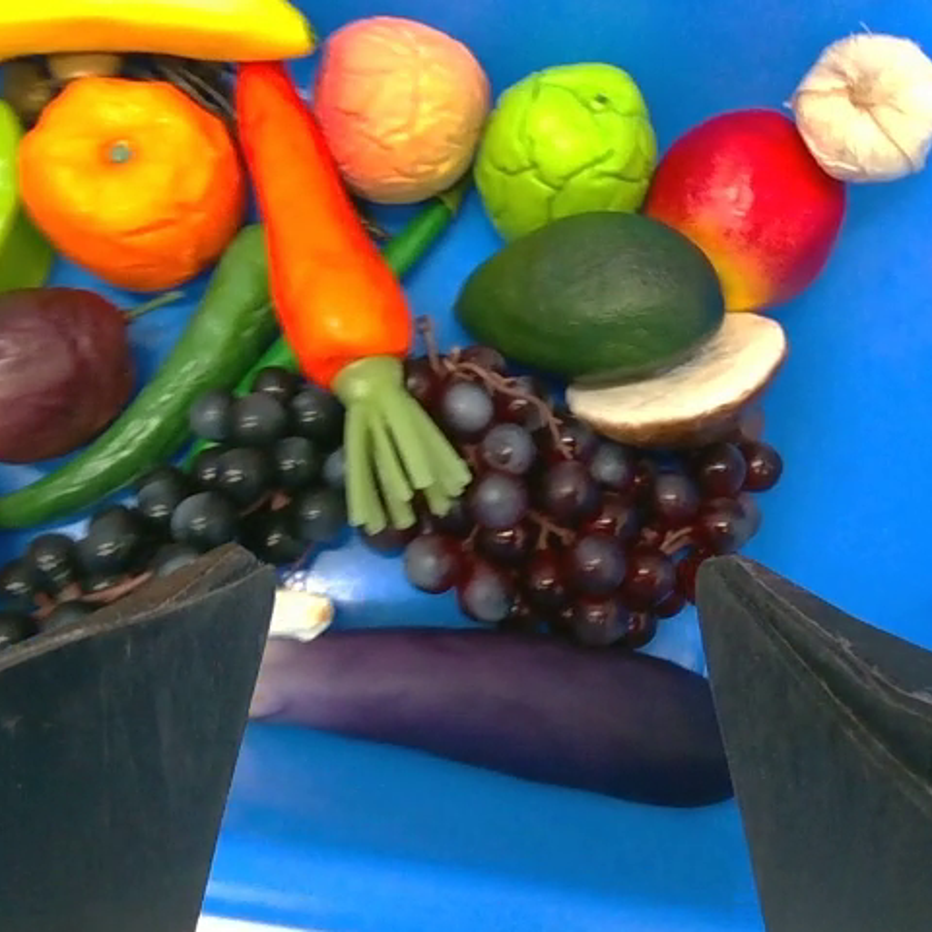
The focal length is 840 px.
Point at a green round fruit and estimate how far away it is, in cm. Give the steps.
Position in the image: (565, 146)
Opposite edges: (475, 167), (650, 125)
Span in the image = √((650 - 475)² + (167 - 125)²) = 180 px
True span ≈ 6.5 cm
Distance = focal length × true span / span in the image = 840 × 6.5 / 180 = 30.3 cm
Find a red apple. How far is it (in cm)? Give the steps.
Position in the image: (744, 197)
Opposite edges: (687, 130), (815, 279)
Span in the image = √((815 - 687)² + (279 - 130)²) = 196 px
True span ≈ 7.1 cm
Distance = focal length × true span / span in the image = 840 × 7.1 / 196 = 30.4 cm
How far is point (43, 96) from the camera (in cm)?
29.2
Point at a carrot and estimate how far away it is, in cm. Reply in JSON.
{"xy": [309, 214], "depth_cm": 27.3}
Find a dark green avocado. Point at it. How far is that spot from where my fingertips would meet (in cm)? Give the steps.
Where the fingertips would meet: at (480, 565), depth ≈ 14.9 cm
Dark green avocado: at (591, 292), depth ≈ 27.0 cm
Ahead = object depth - fingertip depth = 27.0 - 14.9 = 12.1 cm
Right of the fingertips ≈ 3.4 cm
Down from the fingertips ≈ -7.3 cm
Total distance = √(ahead² + right² + down²) = √(12.1² + 3.4² + (-7.3)²) = 14.5 cm
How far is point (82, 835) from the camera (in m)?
0.083
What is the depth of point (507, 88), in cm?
30.4
